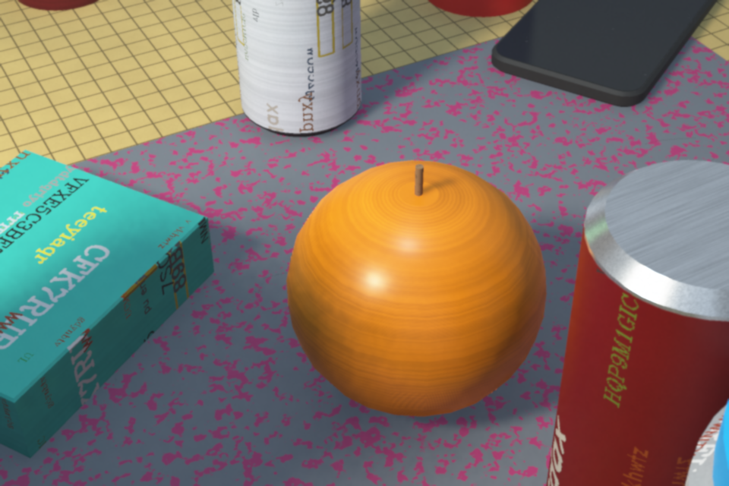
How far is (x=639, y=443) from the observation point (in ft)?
0.911

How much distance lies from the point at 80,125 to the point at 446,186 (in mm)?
222

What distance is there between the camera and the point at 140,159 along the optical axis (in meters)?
0.507

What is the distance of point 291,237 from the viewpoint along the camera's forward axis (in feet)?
1.536

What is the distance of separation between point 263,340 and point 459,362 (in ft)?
0.311

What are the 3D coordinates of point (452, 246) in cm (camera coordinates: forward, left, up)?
(35.2, -2.6, -0.1)

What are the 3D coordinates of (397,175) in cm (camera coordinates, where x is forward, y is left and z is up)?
(37.4, -1.0, 2.1)

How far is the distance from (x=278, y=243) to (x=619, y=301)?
225 mm

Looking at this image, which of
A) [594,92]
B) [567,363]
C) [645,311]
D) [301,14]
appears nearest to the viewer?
[645,311]

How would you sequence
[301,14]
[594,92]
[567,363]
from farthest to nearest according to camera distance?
[594,92] > [301,14] > [567,363]

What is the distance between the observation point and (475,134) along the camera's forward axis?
0.520m

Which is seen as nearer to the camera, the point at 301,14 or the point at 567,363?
the point at 567,363

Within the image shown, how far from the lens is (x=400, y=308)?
1.143 feet

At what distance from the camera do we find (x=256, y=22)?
1.586ft

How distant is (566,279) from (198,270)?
136 millimetres

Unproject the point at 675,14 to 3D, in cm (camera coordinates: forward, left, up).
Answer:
(58.1, -15.0, 11.0)

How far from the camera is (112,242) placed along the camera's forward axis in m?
0.423

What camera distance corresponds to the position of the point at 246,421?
15.62 inches

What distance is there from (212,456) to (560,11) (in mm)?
304

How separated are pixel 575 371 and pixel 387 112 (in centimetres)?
26.6

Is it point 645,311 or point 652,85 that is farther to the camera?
point 652,85

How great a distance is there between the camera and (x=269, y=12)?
0.477 metres
